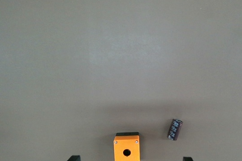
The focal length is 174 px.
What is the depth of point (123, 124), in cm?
54.4
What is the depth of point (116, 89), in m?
0.527
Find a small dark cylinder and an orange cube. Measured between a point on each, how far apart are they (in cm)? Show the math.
Small dark cylinder: pixel (175, 129), depth ≈ 52.6 cm
Orange cube: pixel (127, 150), depth ≈ 50.6 cm
Gap in the image plane ≈ 15.5 cm
Depth gap = 52.6 − 50.6 = 2.0 cm
Straight-line distance = √(gap in the image plane² + depth gap²) = √(15.5² + 2.0²) = 15.6 cm
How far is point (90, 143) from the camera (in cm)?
54.7
